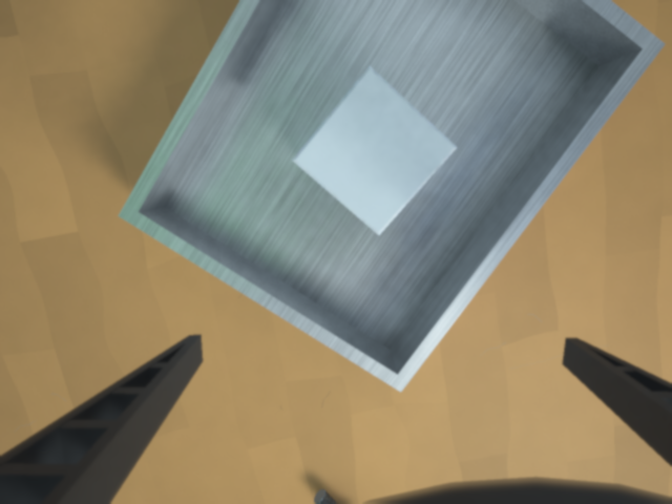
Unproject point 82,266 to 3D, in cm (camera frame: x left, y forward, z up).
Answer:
(12.2, 19.7, -0.7)

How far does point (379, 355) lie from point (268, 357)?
5.8 centimetres

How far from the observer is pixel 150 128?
7.26 inches

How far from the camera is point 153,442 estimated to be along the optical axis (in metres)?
0.215

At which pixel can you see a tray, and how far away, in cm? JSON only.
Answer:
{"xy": [461, 223], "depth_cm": 19.0}

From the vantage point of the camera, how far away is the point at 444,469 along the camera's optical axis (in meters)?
0.218

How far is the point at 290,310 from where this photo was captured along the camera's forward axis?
171mm

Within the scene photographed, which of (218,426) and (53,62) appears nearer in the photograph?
(53,62)

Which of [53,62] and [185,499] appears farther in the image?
[185,499]

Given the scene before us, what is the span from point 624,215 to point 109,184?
0.788 feet

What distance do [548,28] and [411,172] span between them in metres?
0.097

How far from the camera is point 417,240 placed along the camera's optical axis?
191mm

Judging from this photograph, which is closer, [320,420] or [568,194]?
[568,194]

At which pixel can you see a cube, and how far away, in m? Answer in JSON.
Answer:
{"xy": [374, 151], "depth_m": 0.143}

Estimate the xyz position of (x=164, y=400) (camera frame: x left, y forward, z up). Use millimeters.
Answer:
(41, 97, -35)

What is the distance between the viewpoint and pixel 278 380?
208mm

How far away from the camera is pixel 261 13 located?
0.157 m

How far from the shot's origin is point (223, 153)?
7.23 inches

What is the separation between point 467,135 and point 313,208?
76 millimetres
